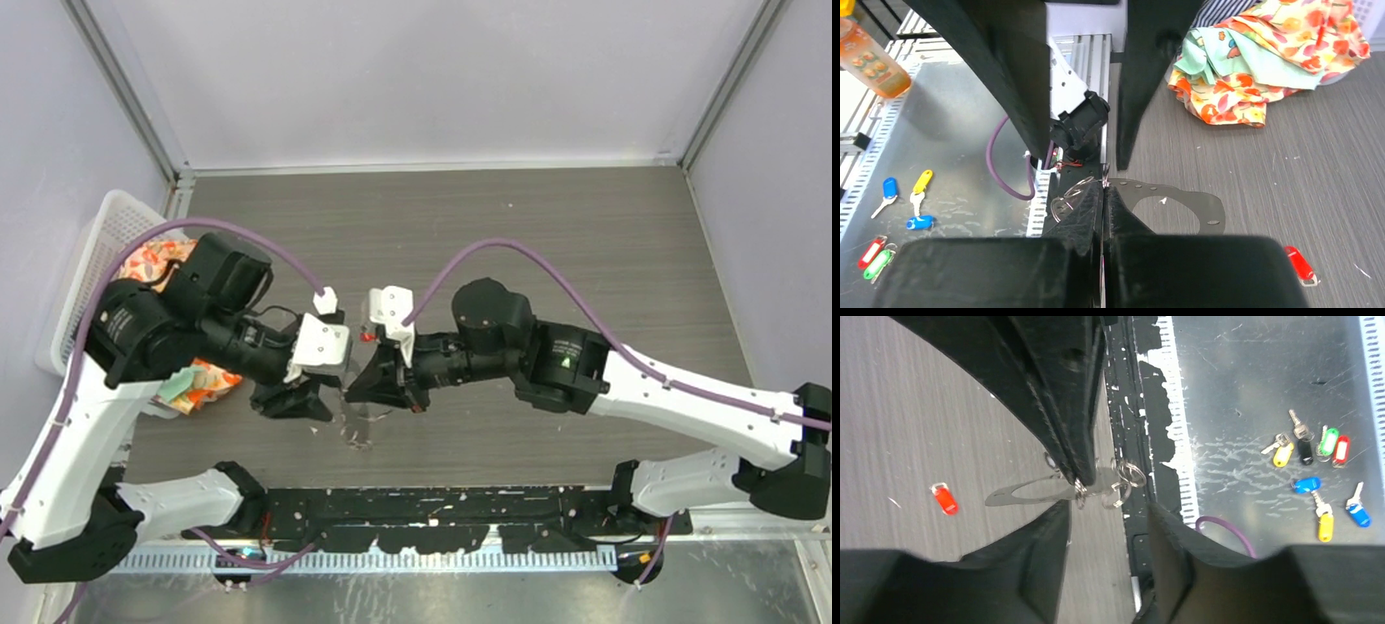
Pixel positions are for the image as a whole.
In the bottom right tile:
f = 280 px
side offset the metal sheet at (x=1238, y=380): 22.3 cm to the right
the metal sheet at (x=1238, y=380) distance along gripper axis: 34.9 cm
